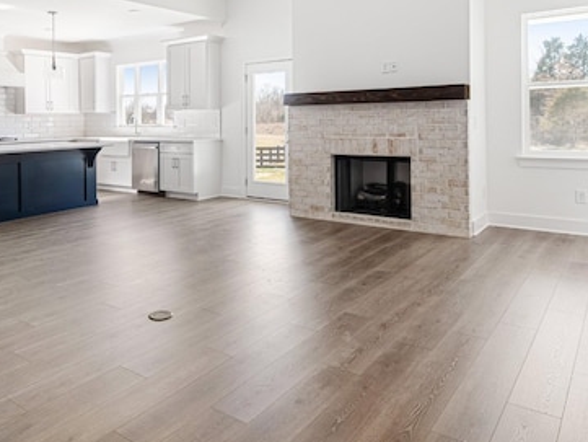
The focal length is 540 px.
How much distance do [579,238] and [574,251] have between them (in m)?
0.62

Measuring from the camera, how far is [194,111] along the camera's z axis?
8732 millimetres

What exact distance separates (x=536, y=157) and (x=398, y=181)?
1.42 metres

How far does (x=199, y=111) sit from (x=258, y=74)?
1.33m

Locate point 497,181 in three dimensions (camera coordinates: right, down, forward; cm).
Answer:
(219, -44, 609)

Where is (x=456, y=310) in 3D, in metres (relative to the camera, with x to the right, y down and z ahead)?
(0.98, 0.53, 3.45)

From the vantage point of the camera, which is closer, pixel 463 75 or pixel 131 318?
pixel 131 318

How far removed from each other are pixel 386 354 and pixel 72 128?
9.28 meters

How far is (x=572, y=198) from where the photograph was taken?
225 inches

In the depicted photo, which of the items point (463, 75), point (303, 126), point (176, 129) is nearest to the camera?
point (463, 75)

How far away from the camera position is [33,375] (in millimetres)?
2452

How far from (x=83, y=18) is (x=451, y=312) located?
662cm

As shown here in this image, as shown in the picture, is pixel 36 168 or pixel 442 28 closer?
pixel 442 28

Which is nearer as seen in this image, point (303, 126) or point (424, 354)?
point (424, 354)

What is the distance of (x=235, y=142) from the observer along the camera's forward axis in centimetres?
826

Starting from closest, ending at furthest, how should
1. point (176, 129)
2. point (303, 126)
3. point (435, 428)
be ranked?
point (435, 428)
point (303, 126)
point (176, 129)

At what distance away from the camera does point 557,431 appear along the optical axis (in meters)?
2.16

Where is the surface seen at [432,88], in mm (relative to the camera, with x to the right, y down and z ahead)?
(1383, -1338, 5515)

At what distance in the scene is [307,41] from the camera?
6387 mm

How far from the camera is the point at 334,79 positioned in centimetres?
628

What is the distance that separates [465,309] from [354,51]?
11.8ft

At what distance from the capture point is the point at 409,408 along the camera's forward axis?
229cm

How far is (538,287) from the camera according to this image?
12.9 feet
